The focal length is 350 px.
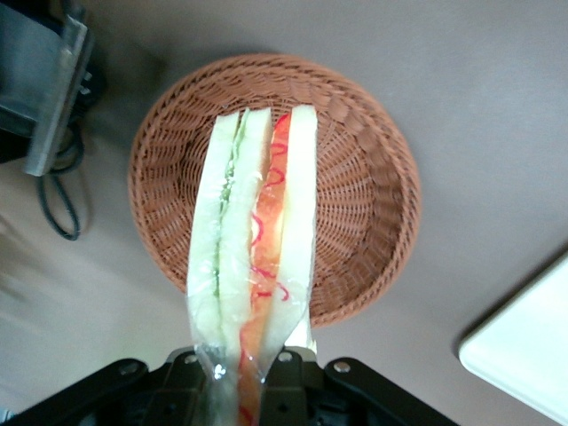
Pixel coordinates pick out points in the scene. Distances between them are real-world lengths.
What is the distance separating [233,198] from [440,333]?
15.85 inches

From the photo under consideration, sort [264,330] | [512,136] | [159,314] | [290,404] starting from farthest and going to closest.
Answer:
[159,314] → [512,136] → [264,330] → [290,404]

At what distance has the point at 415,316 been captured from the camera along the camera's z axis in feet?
1.419

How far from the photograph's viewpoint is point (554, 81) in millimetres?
305

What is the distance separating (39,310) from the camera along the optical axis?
21.03 inches

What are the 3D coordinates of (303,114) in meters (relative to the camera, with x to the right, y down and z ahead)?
(0.008, -0.047, 0.157)

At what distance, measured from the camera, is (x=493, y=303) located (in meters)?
0.408

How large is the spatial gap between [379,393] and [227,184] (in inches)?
3.62

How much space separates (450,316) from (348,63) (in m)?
0.321

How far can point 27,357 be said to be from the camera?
58.7cm

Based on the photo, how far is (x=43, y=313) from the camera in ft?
1.761

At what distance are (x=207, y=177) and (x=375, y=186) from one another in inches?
9.63

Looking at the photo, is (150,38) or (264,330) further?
(150,38)

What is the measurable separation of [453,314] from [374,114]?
0.281 meters

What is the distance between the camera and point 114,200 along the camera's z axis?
1.407ft

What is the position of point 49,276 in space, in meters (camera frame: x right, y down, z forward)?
(-0.348, 0.086, 0.501)

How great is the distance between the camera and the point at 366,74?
32.6 cm

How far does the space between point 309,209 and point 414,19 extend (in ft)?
0.852

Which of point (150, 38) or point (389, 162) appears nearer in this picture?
point (389, 162)

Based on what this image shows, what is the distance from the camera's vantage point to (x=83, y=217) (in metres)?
0.448

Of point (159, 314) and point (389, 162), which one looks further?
point (159, 314)

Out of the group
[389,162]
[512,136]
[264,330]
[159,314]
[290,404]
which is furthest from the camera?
[159,314]

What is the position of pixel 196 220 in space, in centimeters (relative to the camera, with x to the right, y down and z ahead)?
(-3.5, 0.1, 13.6)
